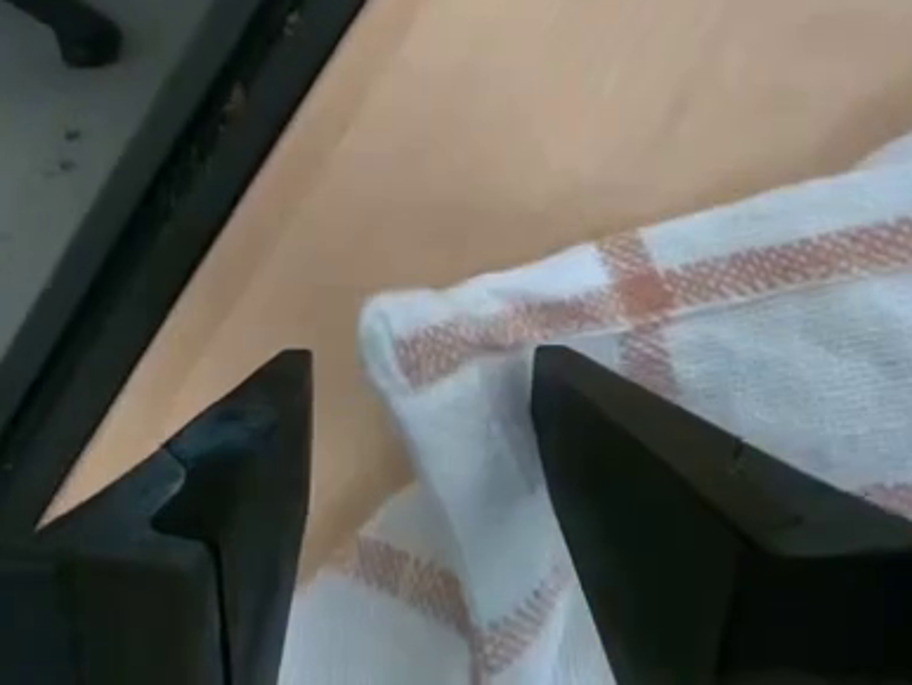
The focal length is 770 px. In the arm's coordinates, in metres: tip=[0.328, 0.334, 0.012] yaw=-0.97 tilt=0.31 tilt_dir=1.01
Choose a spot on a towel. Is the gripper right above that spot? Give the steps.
Towel: at (546, 329)
Going straight down, the gripper lands at: (423, 390)
Gap right in the image ≈ 0.017 m
Gap up in the image ≈ 0.009 m
Image right, in the arm's axes = (cos(yaw), sin(yaw)) = (cos(-0.97), sin(-0.97)) = (0.565, -0.825)
Image up, in the arm's axes = (-sin(yaw), cos(yaw)) = (0.825, 0.565)
Move = gap right · image right + gap up · image up = 0.017 · (0.565, -0.825) + 0.009 · (0.825, 0.565) = (0.017, -0.009) m
New position = tip + move = (0.328, 0.334) + (0.017, -0.009) = (0.345, 0.325) m
Length of the move = √(0.017² + (-0.009)²) = 0.019 m
Lined up (within 0.02 m)? 0.019 < 0.02, so yes
